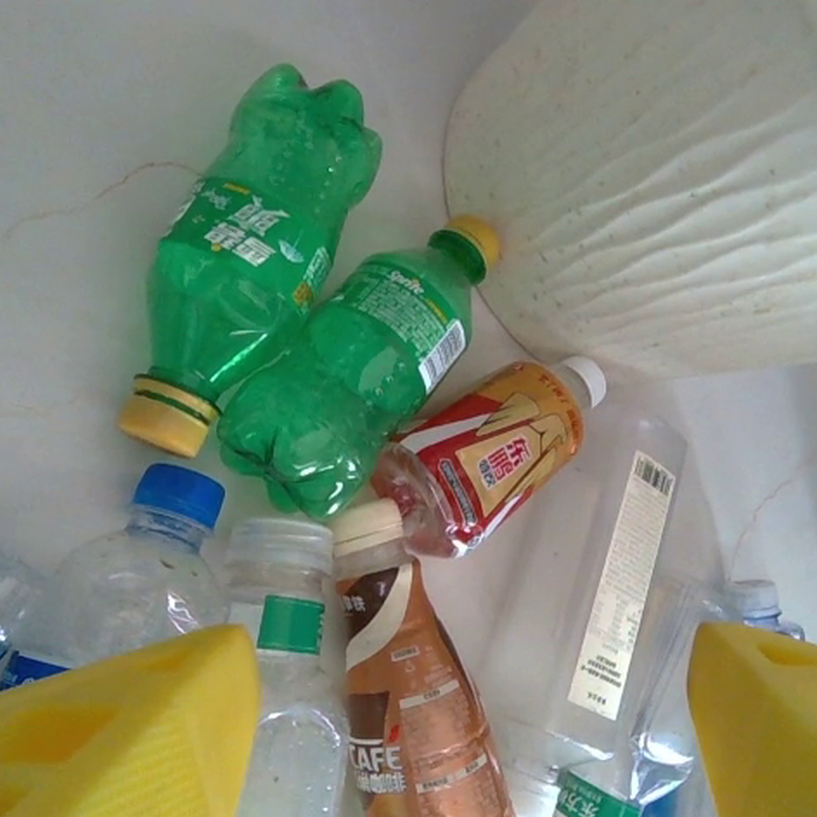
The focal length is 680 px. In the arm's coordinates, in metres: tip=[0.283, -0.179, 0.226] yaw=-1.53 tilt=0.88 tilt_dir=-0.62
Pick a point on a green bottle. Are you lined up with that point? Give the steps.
Green bottle: pixel (243, 263)
Going straight down, the gripper lands at: (171, 596)
Gap right in the picture ~ 0.012 m
Gap up in the picture ~ 0.115 m
Picture right, in the arm's axes = (cos(yaw), sin(yaw)) = (cos(-1.53), sin(-1.53)) = (0.041, -0.999)
Picture up, in the arm's axes = (-sin(yaw), cos(yaw)) = (0.999, 0.041)
Move = gap right * picture right + gap up * picture up = 0.012 * (0.041, -0.999) + 0.115 * (0.999, 0.041) = (0.115, -0.007) m
Target = tip + move = (0.283, -0.179) + (0.115, -0.007) = (0.398, -0.186) m
Distance to move = sqrt(0.115**2 + (-0.007)**2) = 0.115 m
Lined up (within 0.02 m)? 0.115 >= 0.02, so no
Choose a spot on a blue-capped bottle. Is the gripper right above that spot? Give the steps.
Blue-capped bottle: pixel (132, 589)
Going straight down, the gripper lands at: (171, 596)
Gap right in the picture ~ -0.013 m
Gap up in the picture ~ 0.003 m
Picture right, in the arm's axes = (cos(yaw), sin(yaw)) = (cos(-1.53), sin(-1.53)) = (0.041, -0.999)
Picture up, in the arm's axes = (-sin(yaw), cos(yaw)) = (0.999, 0.041)
Move = gap right * picture right + gap up * picture up = -0.013 * (0.041, -0.999) + 0.003 * (0.999, 0.041) = (0.002, 0.013) m
Target = tip + move = (0.283, -0.179) + (0.002, 0.013) = (0.285, -0.166) m
Distance to move = sqrt(0.002**2 + 0.013**2) = 0.013 m
Lined up (within 0.02 m)? 0.013 < 0.02, so yes
